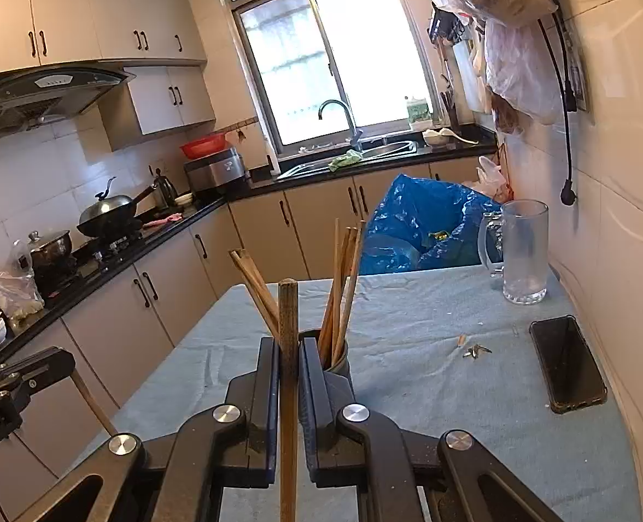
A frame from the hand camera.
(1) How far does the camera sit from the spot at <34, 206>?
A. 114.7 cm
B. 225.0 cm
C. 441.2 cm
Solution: A. 114.7 cm
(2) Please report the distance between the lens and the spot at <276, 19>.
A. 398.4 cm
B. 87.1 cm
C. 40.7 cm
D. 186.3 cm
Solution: D. 186.3 cm
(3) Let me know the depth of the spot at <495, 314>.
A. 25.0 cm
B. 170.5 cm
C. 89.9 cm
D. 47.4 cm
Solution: D. 47.4 cm
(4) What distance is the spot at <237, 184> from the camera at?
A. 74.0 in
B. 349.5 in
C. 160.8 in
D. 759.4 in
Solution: A. 74.0 in
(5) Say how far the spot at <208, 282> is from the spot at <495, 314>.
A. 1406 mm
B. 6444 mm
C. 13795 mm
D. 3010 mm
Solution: A. 1406 mm
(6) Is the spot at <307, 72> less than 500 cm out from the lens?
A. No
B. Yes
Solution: B. Yes
